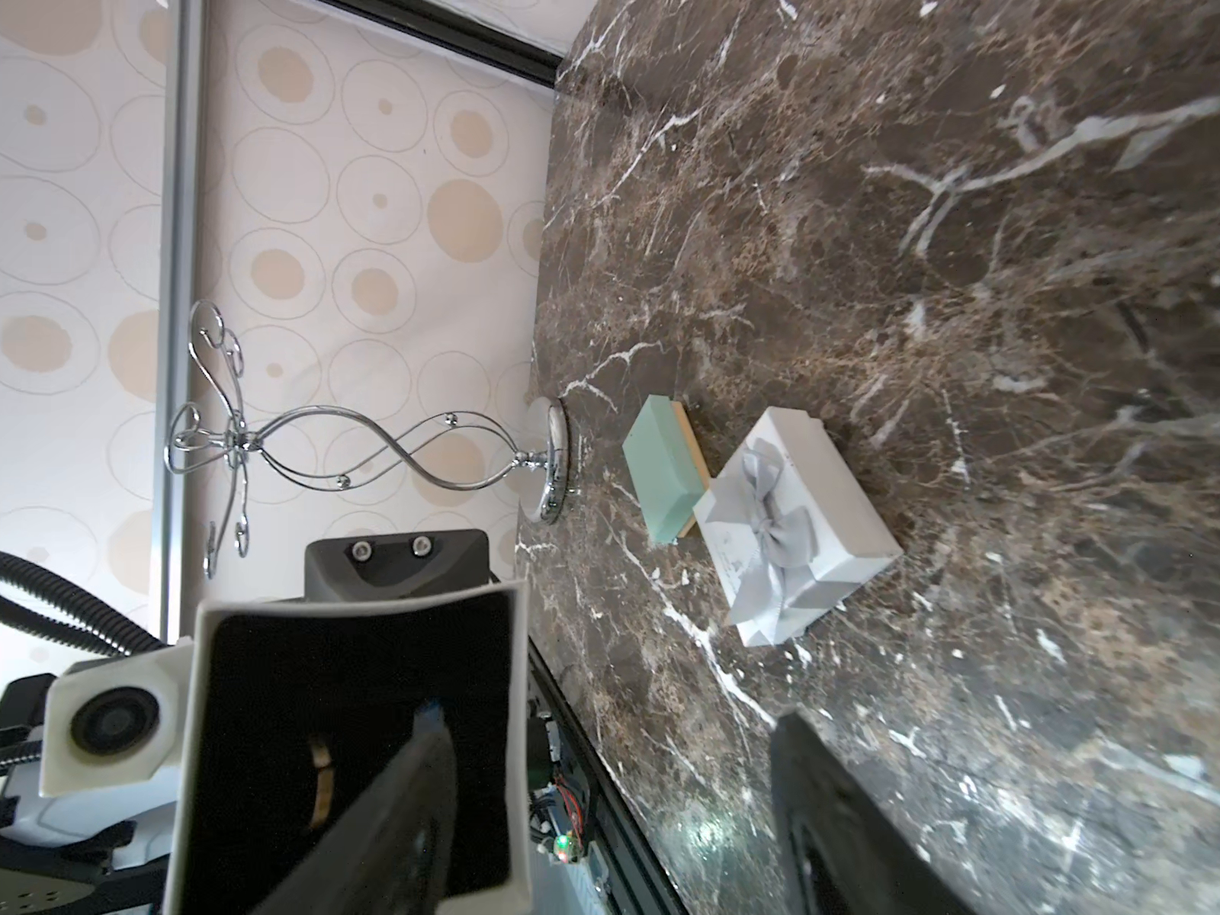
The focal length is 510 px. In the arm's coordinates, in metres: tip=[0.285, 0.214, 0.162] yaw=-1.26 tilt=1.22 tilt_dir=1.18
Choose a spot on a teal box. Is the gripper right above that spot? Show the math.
Teal box: at (655, 446)
Where the gripper would land: (1059, 674)
Gap right in the image ≈ -0.196 m
Gap up in the image ≈ 0.101 m
Image right, in the arm's axes = (cos(yaw), sin(yaw)) = (cos(-1.26), sin(-1.26)) = (0.306, -0.952)
Image up, in the arm's axes = (-sin(yaw), cos(yaw)) = (0.952, 0.306)
Move = gap right * image right + gap up * image up = -0.196 * (0.306, -0.952) + 0.101 * (0.952, 0.306) = (0.036, 0.217) m
Target = tip + move = (0.285, 0.214) + (0.036, 0.217) = (0.321, 0.431) m
Length of the move = sqrt(0.036^2 + 0.217^2) = 0.220 m
Lined up (within 0.02 m)? 0.220 >= 0.02, so no
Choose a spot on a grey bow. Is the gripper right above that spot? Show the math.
Grey bow: at (777, 573)
Where the gripper would land: (1059, 674)
Gap right in the image ≈ -0.076 m
Gap up in the image ≈ 0.028 m
Image right, in the arm's axes = (cos(yaw), sin(yaw)) = (cos(-1.26), sin(-1.26)) = (0.306, -0.952)
Image up, in the arm's axes = (-sin(yaw), cos(yaw)) = (0.952, 0.306)
Move = gap right * image right + gap up * image up = -0.076 * (0.306, -0.952) + 0.028 * (0.952, 0.306) = (0.003, 0.081) m
Target = tip + move = (0.285, 0.214) + (0.003, 0.081) = (0.288, 0.295) m
Length of the move = sqrt(0.003^2 + 0.081^2) = 0.081 m
Lined up (within 0.02 m)? 0.081 >= 0.02, so no
